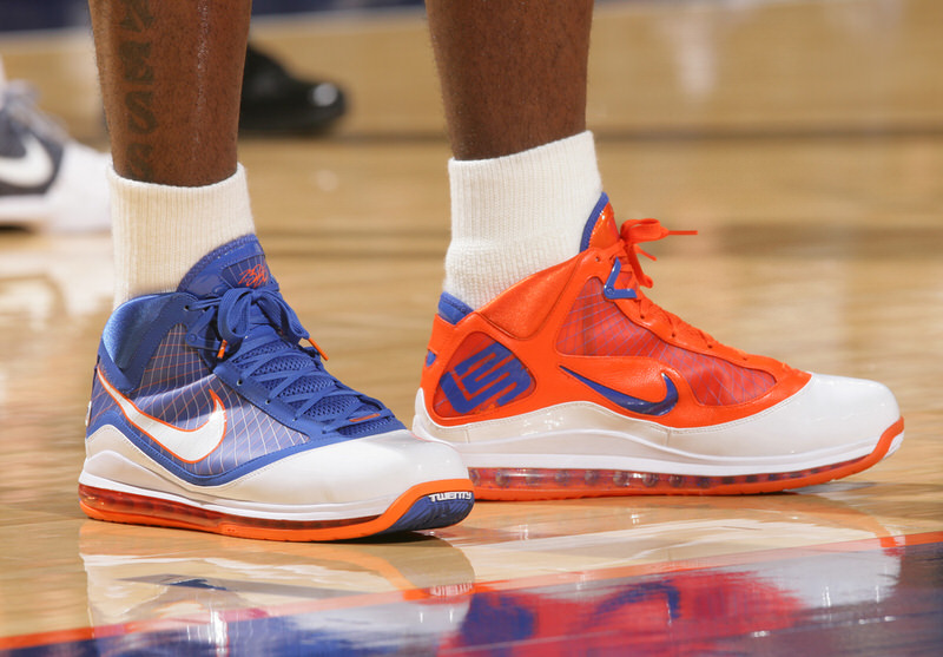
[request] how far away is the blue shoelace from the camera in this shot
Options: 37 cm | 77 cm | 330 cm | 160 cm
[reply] 160 cm
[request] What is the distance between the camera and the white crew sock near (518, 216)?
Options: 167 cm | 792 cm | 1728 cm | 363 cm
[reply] 167 cm
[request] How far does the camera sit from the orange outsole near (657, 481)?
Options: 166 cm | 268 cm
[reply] 166 cm
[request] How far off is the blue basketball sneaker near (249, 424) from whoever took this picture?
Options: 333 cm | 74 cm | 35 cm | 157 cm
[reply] 157 cm
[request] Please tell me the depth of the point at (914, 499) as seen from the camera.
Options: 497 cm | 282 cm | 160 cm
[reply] 160 cm
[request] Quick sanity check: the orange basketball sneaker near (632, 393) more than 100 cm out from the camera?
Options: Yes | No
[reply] Yes
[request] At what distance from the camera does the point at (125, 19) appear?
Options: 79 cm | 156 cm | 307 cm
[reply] 156 cm
